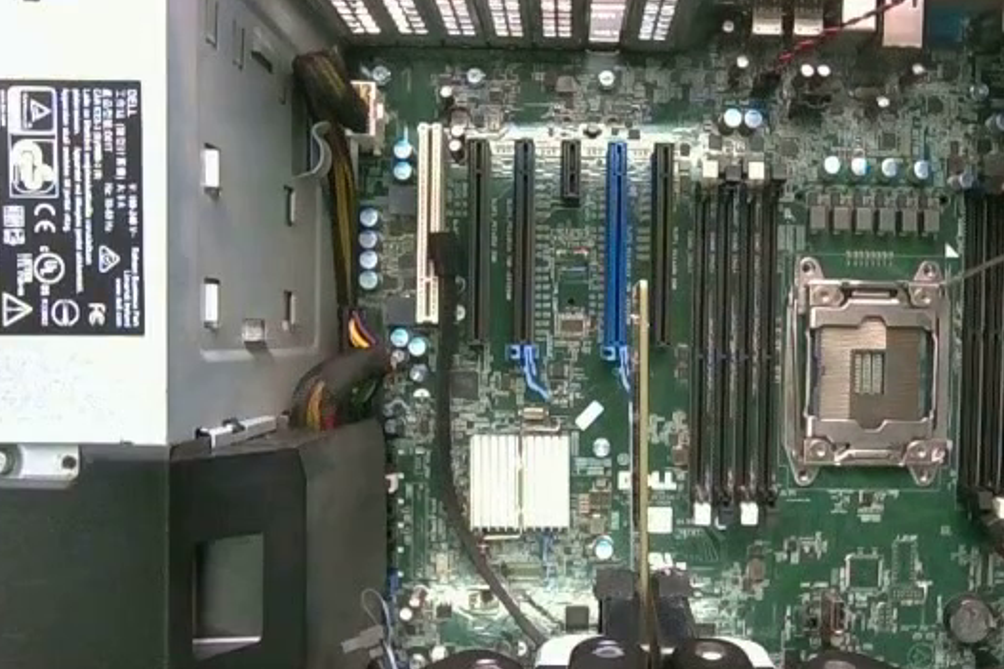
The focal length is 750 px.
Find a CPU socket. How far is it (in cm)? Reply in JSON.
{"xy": [865, 387], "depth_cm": 34.0}
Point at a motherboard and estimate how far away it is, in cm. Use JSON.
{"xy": [724, 347], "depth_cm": 33.7}
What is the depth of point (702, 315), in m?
0.337
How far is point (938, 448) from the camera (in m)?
0.340
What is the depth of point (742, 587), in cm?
34.2
